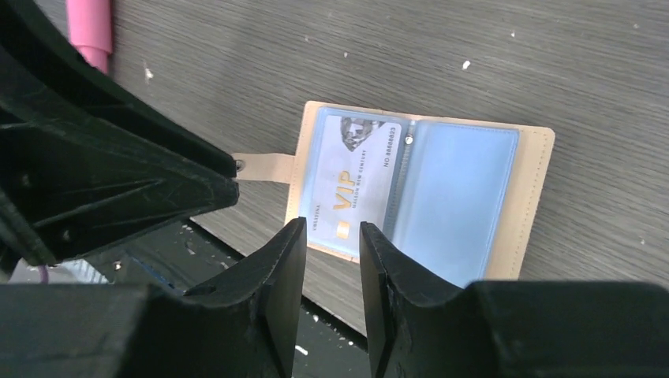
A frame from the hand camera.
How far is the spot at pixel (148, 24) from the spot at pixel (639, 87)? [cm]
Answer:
36.9 cm.
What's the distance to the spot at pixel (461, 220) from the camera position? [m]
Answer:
0.202 m.
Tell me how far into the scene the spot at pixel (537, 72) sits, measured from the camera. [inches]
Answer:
7.5 in.
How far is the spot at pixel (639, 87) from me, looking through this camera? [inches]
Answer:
6.8 in.
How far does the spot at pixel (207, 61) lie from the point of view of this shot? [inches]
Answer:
11.2 in.
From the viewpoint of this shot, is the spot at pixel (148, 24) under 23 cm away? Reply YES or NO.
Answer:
NO.
